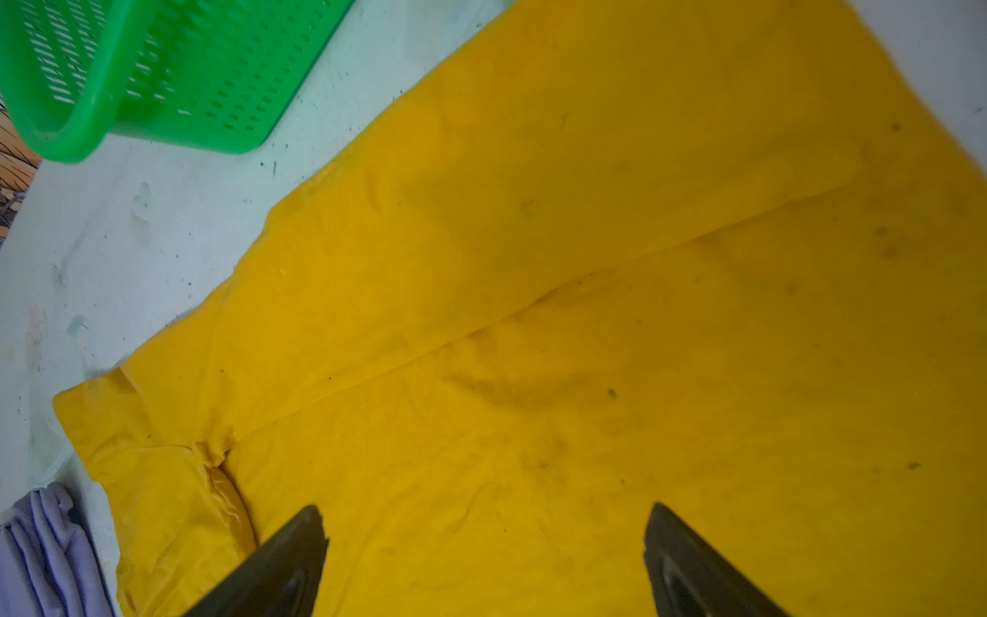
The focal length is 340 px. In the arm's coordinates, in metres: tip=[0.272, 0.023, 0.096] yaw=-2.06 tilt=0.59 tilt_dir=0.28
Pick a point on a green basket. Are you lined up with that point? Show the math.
Green basket: pixel (180, 71)
Where the gripper would land: (552, 427)
Gap right in the picture: about -0.174 m
Gap up in the picture: about 0.166 m
Picture right, in the arm's axes = (cos(yaw), sin(yaw)) = (cos(-2.06), sin(-2.06)) = (-0.470, -0.883)
Picture up, in the arm's axes = (-sin(yaw), cos(yaw)) = (0.883, -0.470)
Move = gap right * picture right + gap up * picture up = -0.174 * (-0.470, -0.883) + 0.166 * (0.883, -0.470) = (0.228, 0.076) m
Target = tip + move = (0.272, 0.023) + (0.228, 0.076) = (0.500, 0.099) m
Distance to move = sqrt(0.228^2 + 0.076^2) = 0.240 m
Lined up (within 0.02 m)? 0.240 >= 0.02, so no
